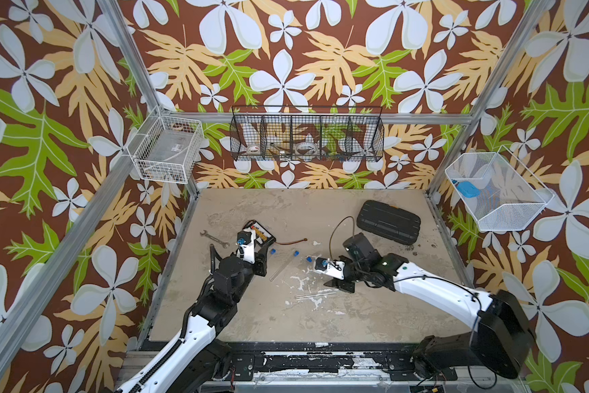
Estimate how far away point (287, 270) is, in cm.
96.7
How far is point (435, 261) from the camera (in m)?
0.993
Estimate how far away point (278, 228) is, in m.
1.090
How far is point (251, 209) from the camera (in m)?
1.164
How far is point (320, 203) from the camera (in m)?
1.193
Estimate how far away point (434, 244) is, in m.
1.039
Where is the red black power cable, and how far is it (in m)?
(306, 239), 1.048 m
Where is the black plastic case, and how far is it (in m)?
(376, 218), 1.050 m
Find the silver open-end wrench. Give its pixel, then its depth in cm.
(224, 244), 103.1 cm
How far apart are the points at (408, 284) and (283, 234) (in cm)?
61.2
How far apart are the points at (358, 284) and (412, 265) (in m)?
0.383
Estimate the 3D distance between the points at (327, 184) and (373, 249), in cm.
64.6
